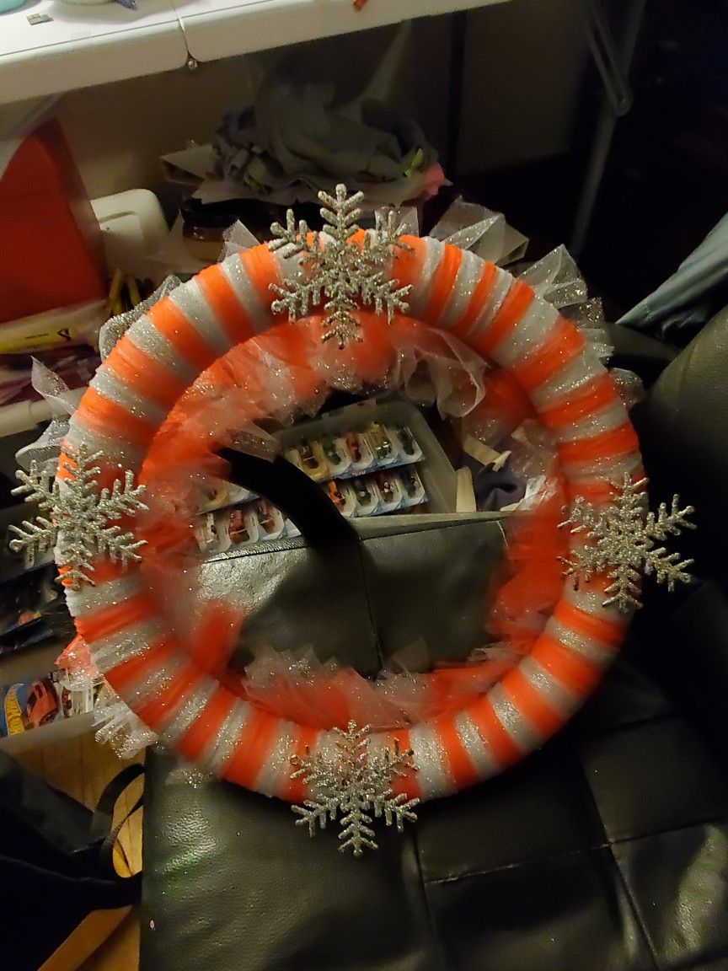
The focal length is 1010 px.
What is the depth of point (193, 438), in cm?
73.1
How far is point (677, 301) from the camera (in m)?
0.80
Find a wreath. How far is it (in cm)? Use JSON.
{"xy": [353, 346], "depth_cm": 72.1}
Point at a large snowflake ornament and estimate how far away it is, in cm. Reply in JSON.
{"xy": [339, 267], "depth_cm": 66.4}
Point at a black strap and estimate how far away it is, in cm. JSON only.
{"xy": [291, 496], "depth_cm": 82.9}
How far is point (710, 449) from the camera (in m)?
0.74
